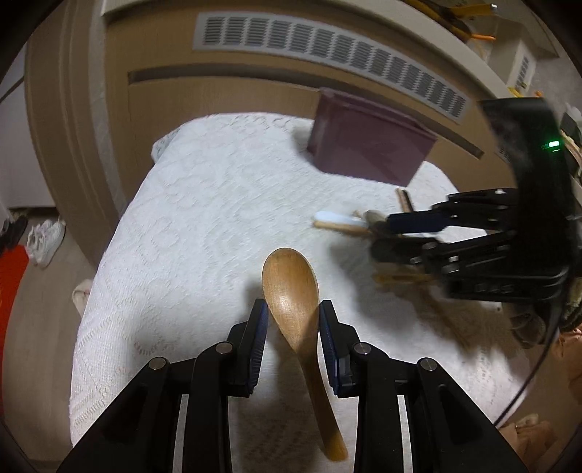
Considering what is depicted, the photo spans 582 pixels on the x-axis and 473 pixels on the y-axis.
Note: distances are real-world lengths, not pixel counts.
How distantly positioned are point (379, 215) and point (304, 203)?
0.094m

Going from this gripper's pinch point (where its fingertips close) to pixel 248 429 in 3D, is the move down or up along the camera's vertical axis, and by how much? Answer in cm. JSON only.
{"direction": "down", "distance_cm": 7.4}

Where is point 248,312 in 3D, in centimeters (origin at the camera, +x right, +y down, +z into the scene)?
(-3.0, 4.6, 14.9)

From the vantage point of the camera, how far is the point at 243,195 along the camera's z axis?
22.7 centimetres

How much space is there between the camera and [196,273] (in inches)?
6.24

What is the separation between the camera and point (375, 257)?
0.160 metres

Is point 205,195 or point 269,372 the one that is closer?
point 269,372

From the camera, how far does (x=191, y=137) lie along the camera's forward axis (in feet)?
0.960

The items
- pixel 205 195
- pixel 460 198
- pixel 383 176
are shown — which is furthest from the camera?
pixel 383 176

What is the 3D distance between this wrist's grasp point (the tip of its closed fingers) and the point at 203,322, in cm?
6.2

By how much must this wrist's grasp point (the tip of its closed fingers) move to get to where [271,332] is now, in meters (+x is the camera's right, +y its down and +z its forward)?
(-0.014, 0.024, 0.013)

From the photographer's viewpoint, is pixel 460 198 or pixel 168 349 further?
pixel 460 198

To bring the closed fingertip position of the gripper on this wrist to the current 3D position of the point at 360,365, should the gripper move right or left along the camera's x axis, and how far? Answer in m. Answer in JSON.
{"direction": "right", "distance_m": 0.026}

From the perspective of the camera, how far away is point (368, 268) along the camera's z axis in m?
0.199

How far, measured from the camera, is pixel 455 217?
0.145 metres

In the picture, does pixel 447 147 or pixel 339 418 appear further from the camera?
pixel 447 147

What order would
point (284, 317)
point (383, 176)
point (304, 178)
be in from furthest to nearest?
point (383, 176) > point (304, 178) > point (284, 317)

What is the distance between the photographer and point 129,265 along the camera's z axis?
14.6cm

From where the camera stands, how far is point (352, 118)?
9.09 inches

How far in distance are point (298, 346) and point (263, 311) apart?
0.082ft

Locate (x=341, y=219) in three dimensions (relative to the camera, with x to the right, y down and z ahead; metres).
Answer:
(0.054, -0.028, 0.234)

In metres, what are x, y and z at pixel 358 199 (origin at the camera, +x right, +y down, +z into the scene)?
(0.085, -0.059, 0.269)

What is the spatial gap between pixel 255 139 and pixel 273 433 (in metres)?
0.356

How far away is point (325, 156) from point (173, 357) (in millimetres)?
277

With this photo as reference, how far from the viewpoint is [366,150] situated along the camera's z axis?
0.270m

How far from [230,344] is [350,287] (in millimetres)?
125

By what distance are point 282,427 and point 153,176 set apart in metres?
0.275
